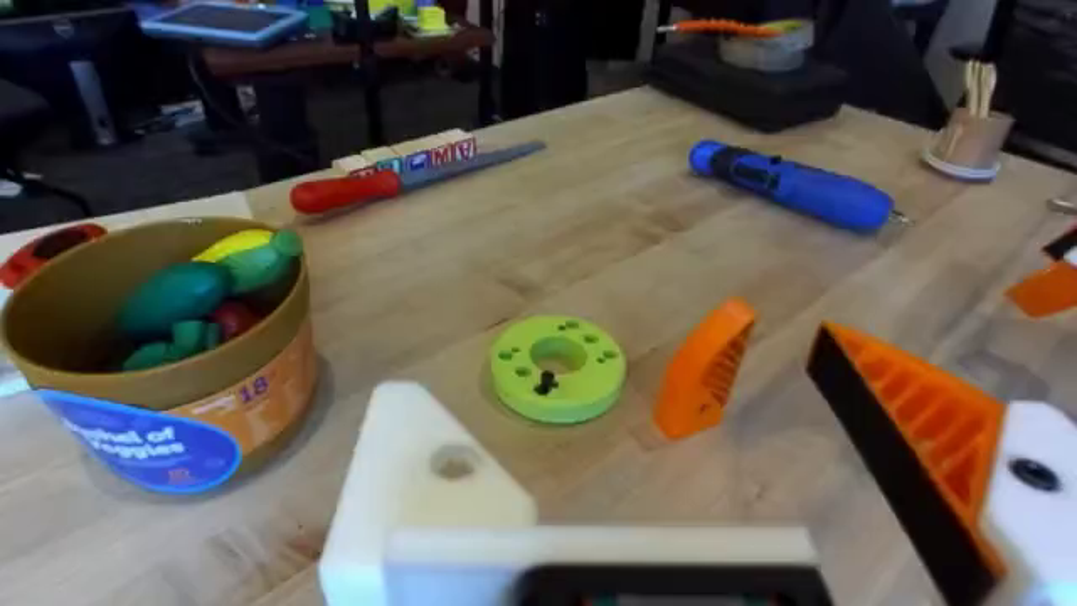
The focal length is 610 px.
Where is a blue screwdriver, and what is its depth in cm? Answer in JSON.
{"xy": [832, 196], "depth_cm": 58.3}
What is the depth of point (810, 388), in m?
0.42
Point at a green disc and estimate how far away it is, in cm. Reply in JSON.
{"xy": [556, 354], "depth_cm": 41.8}
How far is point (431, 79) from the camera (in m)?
3.54
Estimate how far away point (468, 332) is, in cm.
44.4
